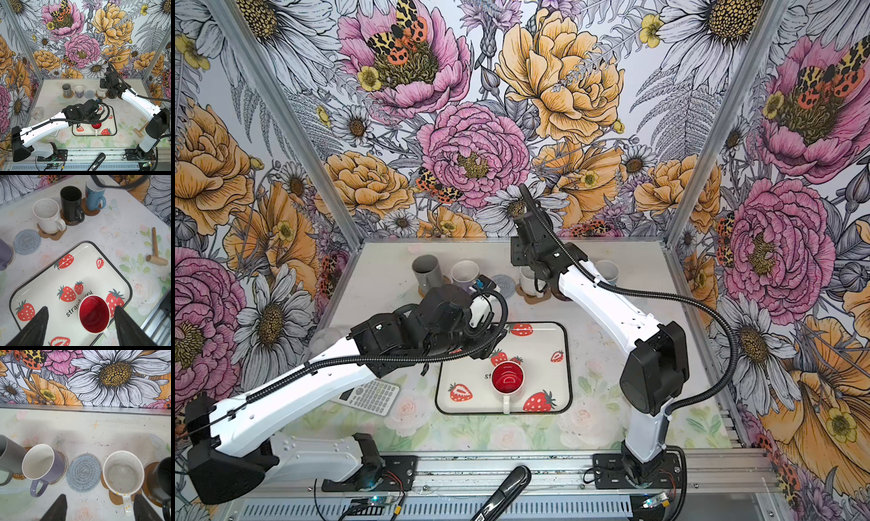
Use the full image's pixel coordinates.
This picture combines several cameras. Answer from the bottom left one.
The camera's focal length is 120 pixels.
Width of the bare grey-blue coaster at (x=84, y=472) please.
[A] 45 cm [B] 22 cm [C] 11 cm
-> C
